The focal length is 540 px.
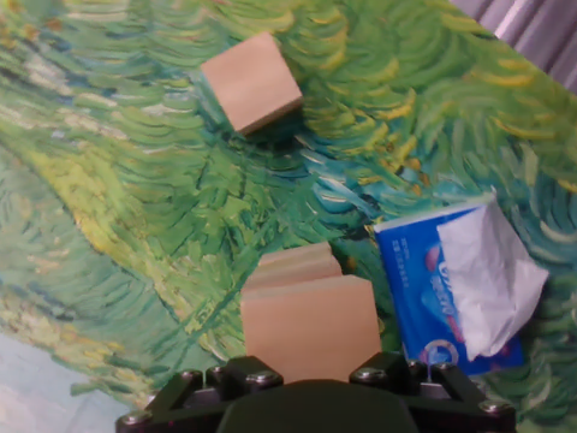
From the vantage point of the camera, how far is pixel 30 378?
19.71 inches

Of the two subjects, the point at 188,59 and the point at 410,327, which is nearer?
the point at 410,327

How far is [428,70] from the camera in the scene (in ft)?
1.587

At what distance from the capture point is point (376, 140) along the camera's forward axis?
0.487 m

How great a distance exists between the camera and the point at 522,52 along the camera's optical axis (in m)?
0.484

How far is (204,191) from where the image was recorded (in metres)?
0.491

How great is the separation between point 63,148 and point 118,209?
2.79 inches

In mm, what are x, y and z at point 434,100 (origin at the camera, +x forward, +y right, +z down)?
(484, 132, -105)

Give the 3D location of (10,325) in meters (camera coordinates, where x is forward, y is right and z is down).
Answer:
(0.498, -0.244, 0.095)

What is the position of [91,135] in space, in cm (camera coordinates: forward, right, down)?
(49.0, -17.2, -7.1)

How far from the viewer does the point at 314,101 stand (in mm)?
487

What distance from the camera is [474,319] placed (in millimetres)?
441

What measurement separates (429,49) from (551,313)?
0.267 m

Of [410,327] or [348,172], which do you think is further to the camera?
[348,172]

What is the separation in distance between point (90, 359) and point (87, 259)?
89 mm

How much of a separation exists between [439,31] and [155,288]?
0.343 m

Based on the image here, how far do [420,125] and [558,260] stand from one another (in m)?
0.179

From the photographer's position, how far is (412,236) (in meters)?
0.445

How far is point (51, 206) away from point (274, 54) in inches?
9.37

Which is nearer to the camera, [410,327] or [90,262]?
[410,327]

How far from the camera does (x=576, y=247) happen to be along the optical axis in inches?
19.21
